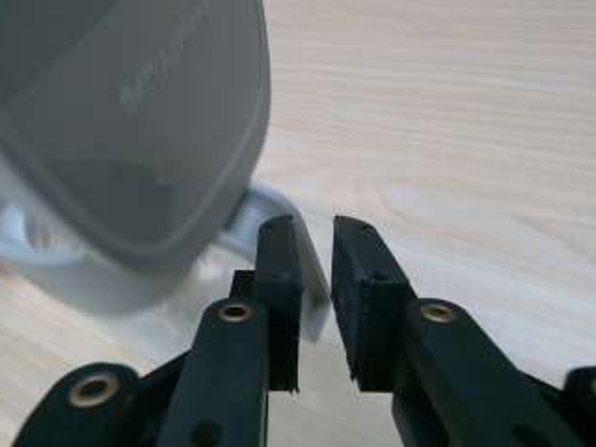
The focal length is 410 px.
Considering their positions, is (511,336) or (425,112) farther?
(425,112)

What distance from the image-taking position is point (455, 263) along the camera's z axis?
0.196 meters

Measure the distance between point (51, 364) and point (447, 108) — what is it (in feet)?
0.881

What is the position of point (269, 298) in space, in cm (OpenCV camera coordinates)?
(-0.5, 1.4, 7.5)

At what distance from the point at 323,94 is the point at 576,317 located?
201 millimetres

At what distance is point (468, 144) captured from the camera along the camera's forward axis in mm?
238

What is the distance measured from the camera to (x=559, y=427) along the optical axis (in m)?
0.048

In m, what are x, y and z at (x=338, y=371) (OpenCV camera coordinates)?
(0.017, 0.064, 0.174)

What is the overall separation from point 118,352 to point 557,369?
0.194 m

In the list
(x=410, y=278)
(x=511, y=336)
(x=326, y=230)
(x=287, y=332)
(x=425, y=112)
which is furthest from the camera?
(x=425, y=112)

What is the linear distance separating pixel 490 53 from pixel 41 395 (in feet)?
1.113

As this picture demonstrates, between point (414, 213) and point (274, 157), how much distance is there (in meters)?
0.095

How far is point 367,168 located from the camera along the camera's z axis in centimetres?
24.0

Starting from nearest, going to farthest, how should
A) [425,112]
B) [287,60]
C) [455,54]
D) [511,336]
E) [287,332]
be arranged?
[287,332], [511,336], [425,112], [455,54], [287,60]

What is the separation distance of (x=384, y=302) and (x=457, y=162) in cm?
17.9

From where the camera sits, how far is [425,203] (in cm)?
21.9

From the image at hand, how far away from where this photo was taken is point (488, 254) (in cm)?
19.6

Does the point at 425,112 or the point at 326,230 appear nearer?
the point at 326,230

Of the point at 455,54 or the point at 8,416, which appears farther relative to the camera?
the point at 455,54

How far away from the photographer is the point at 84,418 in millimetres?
51

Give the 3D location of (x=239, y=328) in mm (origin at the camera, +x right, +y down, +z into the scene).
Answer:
(-10, 17, 66)

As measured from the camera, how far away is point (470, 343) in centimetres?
6.3

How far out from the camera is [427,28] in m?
0.313
